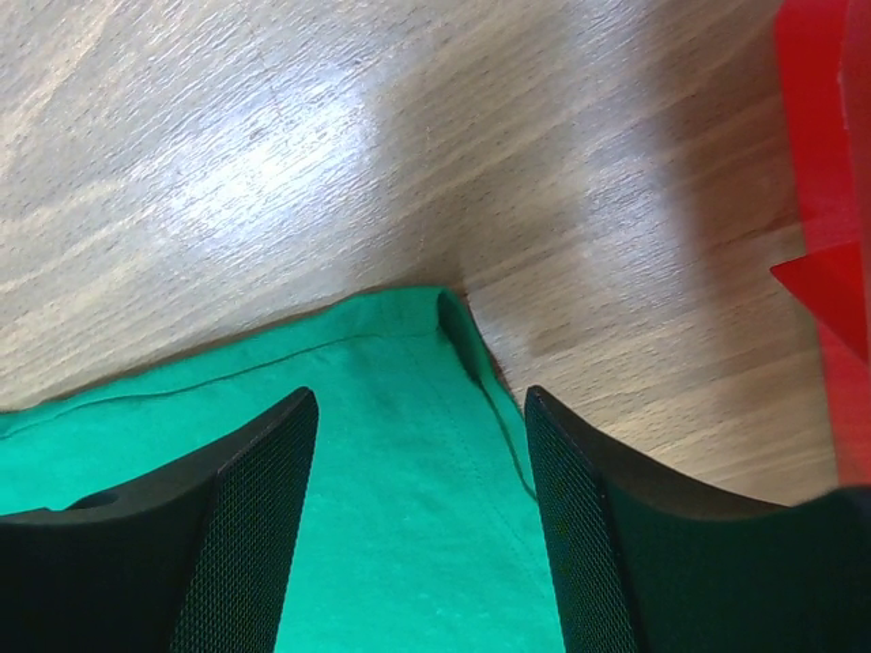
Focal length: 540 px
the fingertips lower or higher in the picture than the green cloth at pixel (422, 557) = higher
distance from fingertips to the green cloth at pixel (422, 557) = 9.7 cm
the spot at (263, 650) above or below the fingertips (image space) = below
